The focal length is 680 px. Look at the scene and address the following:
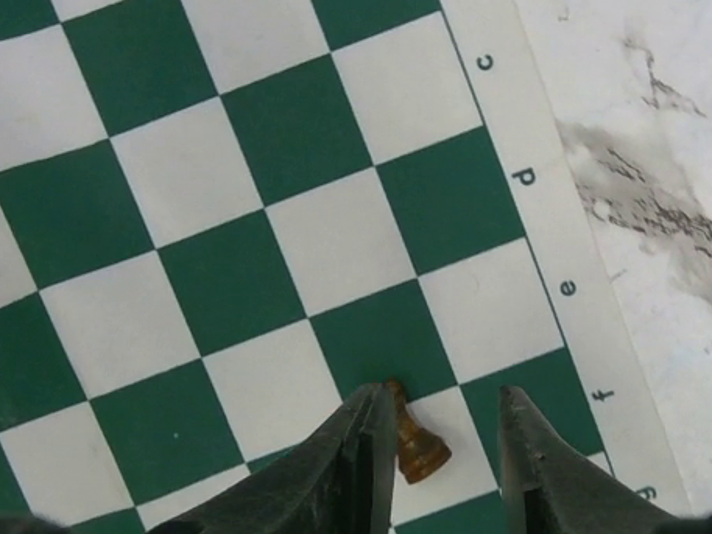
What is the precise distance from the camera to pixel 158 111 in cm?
22.5

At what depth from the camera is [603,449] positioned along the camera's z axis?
20.7 centimetres

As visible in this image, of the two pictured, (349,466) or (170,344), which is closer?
(349,466)

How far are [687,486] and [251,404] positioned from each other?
0.14 meters

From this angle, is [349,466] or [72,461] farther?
[72,461]

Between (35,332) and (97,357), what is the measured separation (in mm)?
21

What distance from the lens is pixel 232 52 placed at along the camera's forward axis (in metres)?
0.22

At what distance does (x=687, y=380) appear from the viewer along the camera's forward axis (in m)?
0.20

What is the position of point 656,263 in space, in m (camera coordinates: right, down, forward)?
(0.096, -0.001, 0.204)

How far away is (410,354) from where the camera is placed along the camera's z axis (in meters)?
0.22

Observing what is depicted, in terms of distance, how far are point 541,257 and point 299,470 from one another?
13.6 centimetres

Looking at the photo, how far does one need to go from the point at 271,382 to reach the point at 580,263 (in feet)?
0.35

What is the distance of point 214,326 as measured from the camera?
0.23 meters

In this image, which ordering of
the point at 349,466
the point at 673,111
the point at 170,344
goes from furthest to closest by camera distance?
the point at 170,344
the point at 673,111
the point at 349,466

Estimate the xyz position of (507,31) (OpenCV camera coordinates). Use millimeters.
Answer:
(47, -73, 209)

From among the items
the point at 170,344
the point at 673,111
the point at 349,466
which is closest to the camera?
the point at 349,466

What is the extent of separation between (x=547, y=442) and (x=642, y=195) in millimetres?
131

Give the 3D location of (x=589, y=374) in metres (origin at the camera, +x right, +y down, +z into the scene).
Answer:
(0.075, 0.034, 0.207)

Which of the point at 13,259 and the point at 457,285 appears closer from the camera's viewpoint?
the point at 457,285

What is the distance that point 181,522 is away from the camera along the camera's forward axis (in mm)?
78

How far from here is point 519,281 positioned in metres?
0.21

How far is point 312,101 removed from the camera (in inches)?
8.58

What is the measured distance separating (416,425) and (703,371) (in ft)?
0.31
